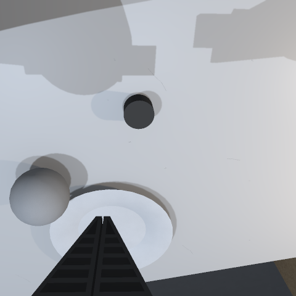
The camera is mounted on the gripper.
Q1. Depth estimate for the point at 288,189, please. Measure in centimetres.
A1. About 36.7 centimetres

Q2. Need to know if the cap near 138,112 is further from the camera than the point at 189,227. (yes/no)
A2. No

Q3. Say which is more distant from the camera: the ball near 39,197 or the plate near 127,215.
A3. The plate

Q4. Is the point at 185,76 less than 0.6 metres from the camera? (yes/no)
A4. Yes

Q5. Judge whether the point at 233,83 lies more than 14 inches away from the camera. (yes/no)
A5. No

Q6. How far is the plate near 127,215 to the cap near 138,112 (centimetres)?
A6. About 16.5 centimetres

